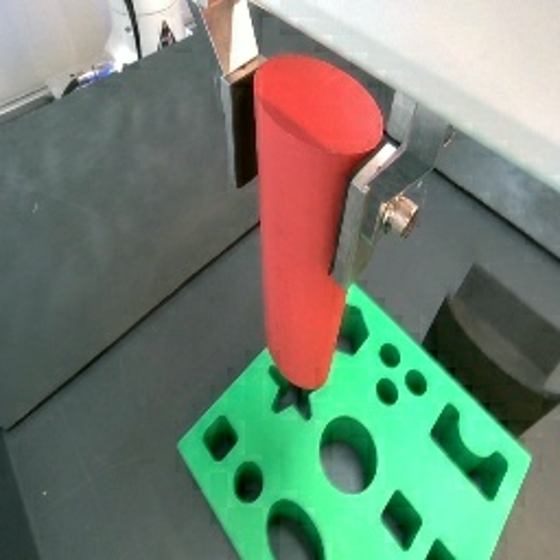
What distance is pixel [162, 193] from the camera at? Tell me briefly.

The range from the camera to pixel [162, 193] is 43.1 centimetres.

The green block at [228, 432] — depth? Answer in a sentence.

The green block at [228, 432] has a depth from the camera of 34.4 centimetres.

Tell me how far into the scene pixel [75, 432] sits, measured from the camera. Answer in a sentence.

From the viewpoint of this photo, pixel [75, 432] is 36.4 centimetres away.

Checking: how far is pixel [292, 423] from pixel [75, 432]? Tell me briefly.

The estimated distance from pixel [75, 432] to pixel [292, 423] is 23.5 centimetres.

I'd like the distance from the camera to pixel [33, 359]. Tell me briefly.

The picture puts pixel [33, 359] at a depth of 36.8 centimetres.

